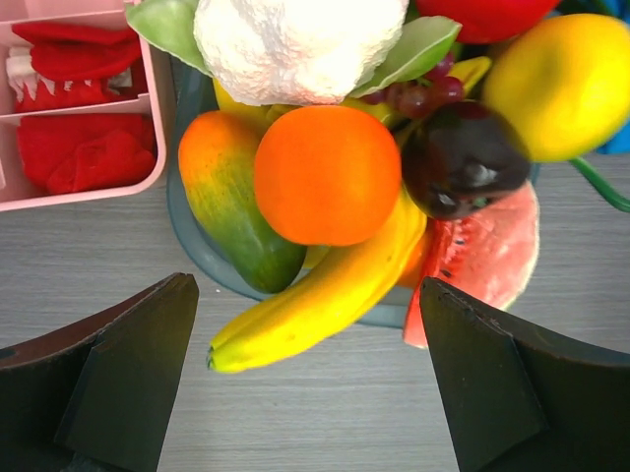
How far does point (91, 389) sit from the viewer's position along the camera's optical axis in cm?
7.9

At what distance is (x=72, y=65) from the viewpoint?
0.835ft

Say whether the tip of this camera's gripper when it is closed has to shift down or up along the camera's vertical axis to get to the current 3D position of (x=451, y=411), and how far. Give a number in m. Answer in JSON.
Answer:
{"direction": "down", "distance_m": 0.035}

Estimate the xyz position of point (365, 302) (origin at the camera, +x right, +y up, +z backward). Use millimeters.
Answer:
(27, -36, -214)

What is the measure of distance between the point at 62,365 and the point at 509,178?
0.627 feet

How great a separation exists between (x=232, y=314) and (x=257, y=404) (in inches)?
3.54

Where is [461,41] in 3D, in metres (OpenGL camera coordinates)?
(0.079, 0.107, -0.208)

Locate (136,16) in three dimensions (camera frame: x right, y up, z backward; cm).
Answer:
(-8.4, 10.4, -18.0)

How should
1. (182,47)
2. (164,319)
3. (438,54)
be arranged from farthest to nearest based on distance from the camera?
(182,47), (438,54), (164,319)

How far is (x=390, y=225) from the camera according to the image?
0.716ft

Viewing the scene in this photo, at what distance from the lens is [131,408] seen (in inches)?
3.80

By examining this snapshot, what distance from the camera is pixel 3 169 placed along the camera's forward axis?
0.262 meters

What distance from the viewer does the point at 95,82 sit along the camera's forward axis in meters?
0.259

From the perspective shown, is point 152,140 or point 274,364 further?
point 274,364

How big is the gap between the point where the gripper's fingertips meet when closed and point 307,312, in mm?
58

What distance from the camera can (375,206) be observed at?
18.2 centimetres

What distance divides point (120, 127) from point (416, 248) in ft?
0.746

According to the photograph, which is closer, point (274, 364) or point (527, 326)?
point (527, 326)

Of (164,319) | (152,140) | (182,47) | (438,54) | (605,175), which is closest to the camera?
(164,319)

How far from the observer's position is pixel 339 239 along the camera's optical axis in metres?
0.188

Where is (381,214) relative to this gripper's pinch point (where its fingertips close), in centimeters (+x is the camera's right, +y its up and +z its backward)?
(3.5, 3.0, -3.9)

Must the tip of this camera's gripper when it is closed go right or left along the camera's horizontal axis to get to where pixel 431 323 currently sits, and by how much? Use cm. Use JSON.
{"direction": "right", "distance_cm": 4.4}

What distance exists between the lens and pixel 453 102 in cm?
19.9

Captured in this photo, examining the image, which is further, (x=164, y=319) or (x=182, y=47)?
(x=182, y=47)

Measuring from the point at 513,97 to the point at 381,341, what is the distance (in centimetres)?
23.6

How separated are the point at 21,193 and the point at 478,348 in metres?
0.308

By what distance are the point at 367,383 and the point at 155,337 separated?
29.1 cm
